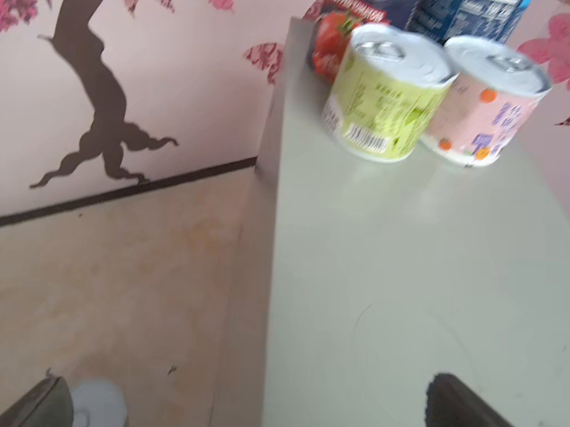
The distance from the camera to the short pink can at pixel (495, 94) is 25.2cm.
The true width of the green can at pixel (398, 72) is 6.7cm.
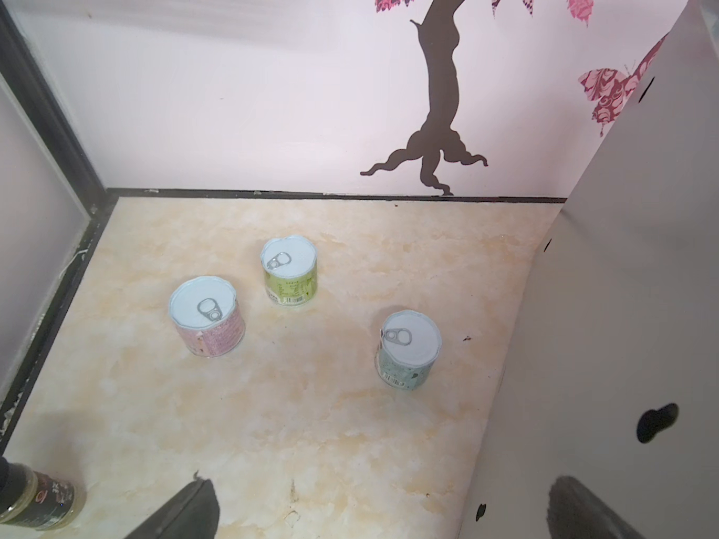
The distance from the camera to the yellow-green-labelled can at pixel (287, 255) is 47.8cm.
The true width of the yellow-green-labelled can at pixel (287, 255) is 6.6cm.
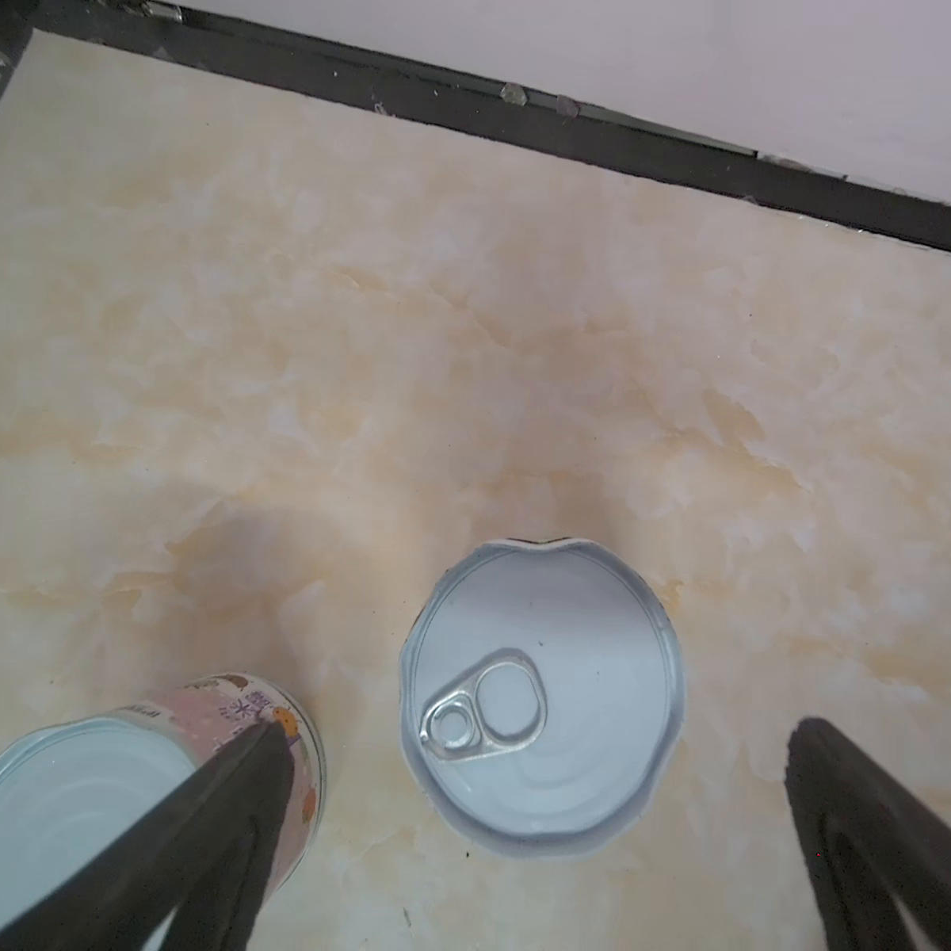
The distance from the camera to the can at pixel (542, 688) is 13.8cm.
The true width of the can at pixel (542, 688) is 7.4cm.
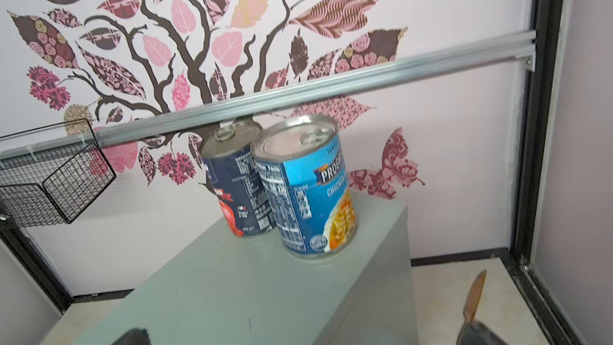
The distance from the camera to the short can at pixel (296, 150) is 28.2cm.
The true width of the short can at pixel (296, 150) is 7.5cm.
